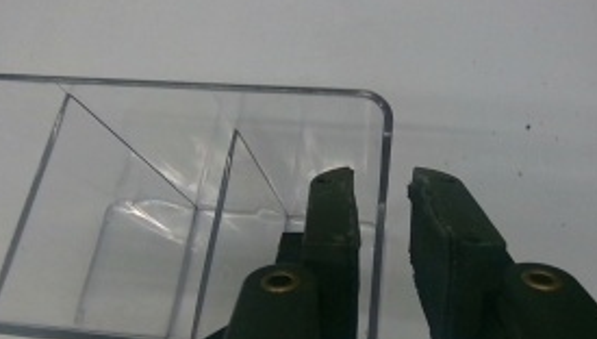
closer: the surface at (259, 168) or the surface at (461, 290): the surface at (461, 290)
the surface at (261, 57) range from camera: 246 mm
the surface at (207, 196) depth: 219 mm
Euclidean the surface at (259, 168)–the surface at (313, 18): 89 mm
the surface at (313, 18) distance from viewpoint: 251 mm
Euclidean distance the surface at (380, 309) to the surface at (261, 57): 138 mm
